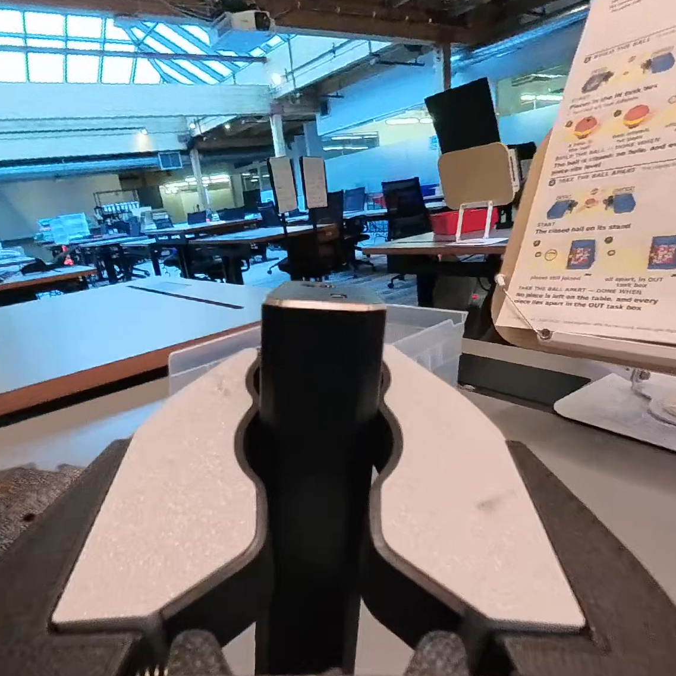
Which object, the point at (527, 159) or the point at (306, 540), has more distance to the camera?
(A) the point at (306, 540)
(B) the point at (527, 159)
(B)
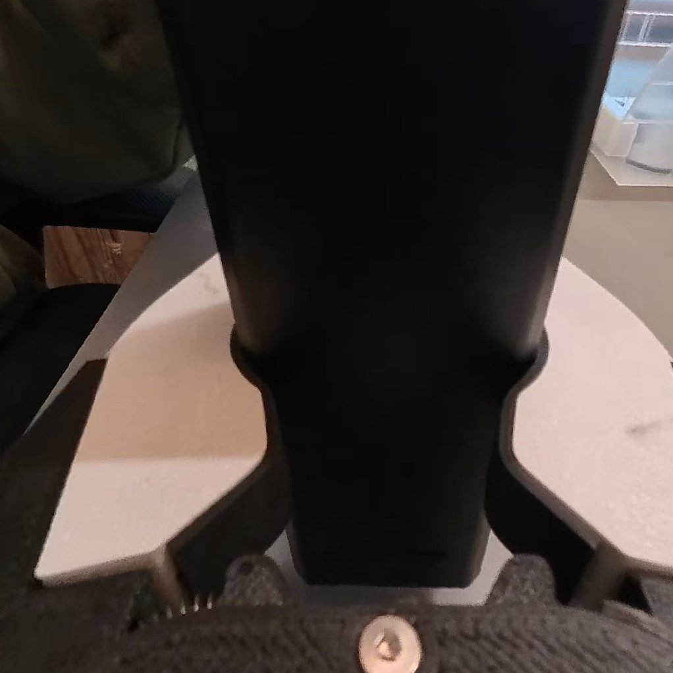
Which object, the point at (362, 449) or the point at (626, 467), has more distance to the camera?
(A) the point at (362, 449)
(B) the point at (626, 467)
(A)
